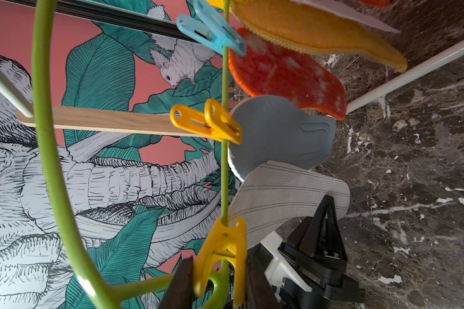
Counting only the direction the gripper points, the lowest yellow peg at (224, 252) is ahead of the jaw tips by 1.1cm.
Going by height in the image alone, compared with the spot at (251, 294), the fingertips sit higher.
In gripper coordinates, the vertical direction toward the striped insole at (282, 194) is down.
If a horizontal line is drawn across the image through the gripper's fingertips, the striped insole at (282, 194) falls above it.
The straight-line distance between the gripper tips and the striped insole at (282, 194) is 13.2cm.
